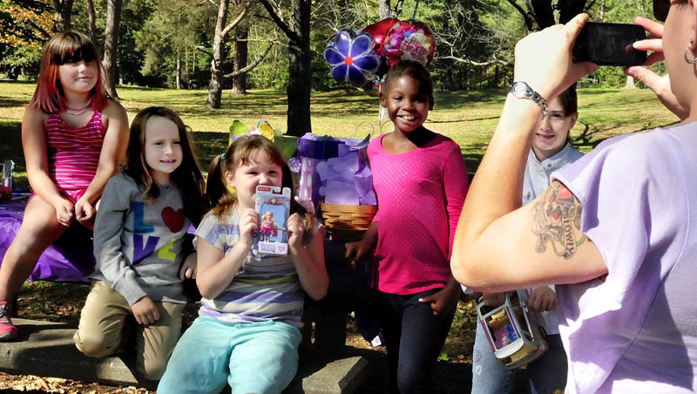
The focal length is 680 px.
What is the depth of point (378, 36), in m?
4.090
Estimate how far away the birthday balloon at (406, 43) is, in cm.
382.8
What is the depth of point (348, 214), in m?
3.248
